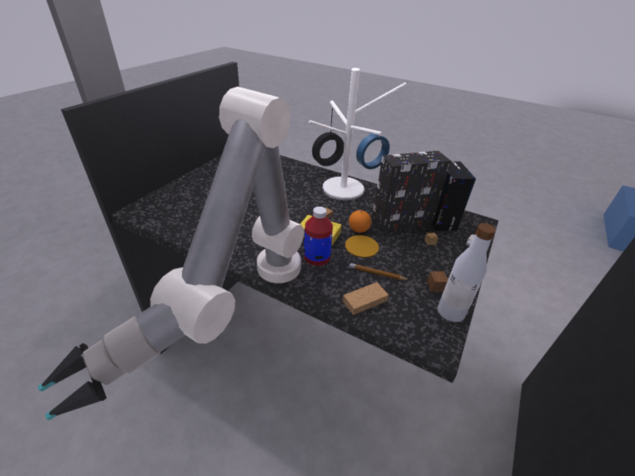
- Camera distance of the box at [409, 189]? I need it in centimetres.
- 94.7 cm
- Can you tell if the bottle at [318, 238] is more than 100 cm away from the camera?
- nope
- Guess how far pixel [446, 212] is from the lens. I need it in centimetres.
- 99.2 cm
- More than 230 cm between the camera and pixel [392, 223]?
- nope
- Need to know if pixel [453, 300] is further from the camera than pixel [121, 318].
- nope
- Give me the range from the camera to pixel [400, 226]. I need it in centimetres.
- 102.2 cm
